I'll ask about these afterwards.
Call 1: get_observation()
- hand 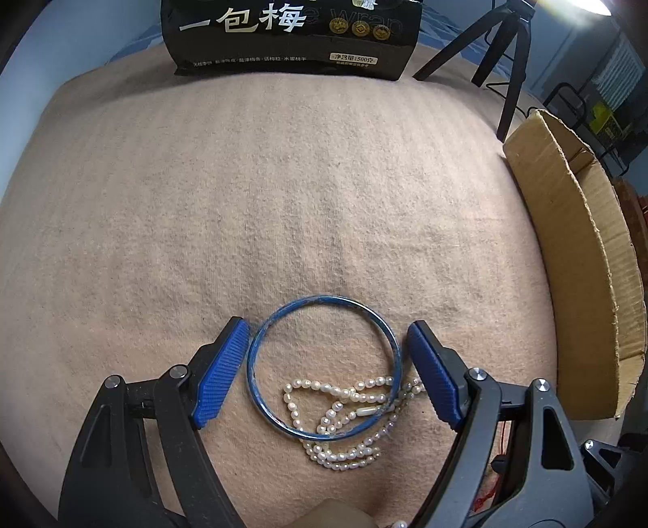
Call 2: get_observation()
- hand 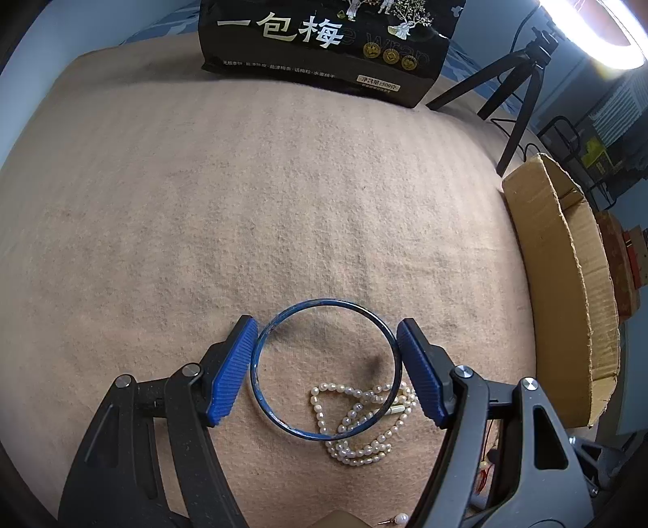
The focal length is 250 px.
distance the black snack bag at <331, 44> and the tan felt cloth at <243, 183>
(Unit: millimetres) They're about 154 mm apart.
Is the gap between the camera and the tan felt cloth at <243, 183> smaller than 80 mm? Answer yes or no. No.
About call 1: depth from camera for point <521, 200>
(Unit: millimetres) Roughly 166 mm.
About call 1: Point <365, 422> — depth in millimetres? Approximately 97 mm.
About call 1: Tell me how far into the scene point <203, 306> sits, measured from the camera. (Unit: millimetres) Somewhere near 109 mm.
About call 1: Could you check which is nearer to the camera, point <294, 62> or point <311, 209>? Point <311, 209>, I think.
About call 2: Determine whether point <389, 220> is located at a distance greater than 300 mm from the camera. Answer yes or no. No.
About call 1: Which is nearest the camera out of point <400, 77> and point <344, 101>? That would be point <344, 101>.
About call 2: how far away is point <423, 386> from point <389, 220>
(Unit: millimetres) My estimate is 107 mm.
